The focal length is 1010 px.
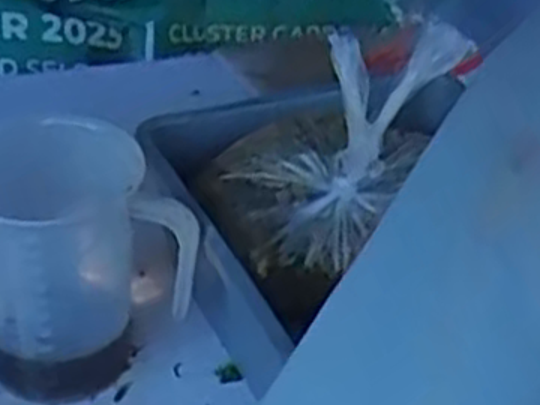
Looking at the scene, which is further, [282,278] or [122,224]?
[282,278]

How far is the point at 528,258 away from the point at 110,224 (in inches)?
15.03

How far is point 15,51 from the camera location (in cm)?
114.0

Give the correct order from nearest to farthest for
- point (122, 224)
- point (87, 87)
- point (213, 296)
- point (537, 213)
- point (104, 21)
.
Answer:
point (537, 213) < point (122, 224) < point (213, 296) < point (87, 87) < point (104, 21)

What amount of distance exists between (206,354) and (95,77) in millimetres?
433

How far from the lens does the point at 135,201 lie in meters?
0.588

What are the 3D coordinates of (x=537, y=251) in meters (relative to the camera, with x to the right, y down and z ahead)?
(0.065, 0.012, 0.245)

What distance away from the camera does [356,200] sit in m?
0.692

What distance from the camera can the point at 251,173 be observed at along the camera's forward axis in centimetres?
70.9

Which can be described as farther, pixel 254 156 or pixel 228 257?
pixel 254 156

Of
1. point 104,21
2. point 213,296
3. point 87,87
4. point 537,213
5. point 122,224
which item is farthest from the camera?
point 104,21

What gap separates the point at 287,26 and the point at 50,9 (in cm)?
30.1

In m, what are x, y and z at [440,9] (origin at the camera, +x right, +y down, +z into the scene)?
(0.132, -0.150, 0.788)

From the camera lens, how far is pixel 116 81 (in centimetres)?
100.6

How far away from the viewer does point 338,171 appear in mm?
695

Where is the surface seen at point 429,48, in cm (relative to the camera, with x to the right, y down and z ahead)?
(10.3, -9.9, 65.7)

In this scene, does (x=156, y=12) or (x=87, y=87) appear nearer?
(x=87, y=87)

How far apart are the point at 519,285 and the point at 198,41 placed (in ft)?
3.453

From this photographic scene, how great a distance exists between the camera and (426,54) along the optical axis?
0.656m

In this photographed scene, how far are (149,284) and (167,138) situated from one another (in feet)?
0.368

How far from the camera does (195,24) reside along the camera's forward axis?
1.259 meters

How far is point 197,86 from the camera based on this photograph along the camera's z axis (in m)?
0.984

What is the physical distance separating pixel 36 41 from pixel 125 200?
24.35 inches
